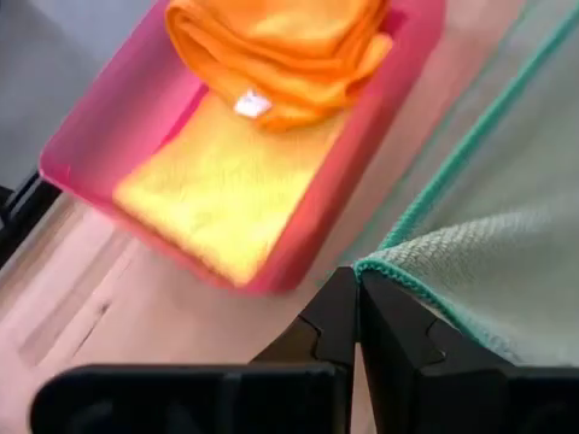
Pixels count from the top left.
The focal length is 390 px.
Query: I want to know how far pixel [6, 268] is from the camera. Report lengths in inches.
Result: 13.3 in
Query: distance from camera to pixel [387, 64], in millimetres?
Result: 224 mm
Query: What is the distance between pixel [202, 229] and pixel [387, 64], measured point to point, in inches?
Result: 5.8 in
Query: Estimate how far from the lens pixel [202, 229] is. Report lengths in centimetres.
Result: 24.5 cm
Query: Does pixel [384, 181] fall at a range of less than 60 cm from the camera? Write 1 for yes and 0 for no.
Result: 1
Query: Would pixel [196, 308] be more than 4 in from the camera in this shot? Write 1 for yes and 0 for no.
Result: 1
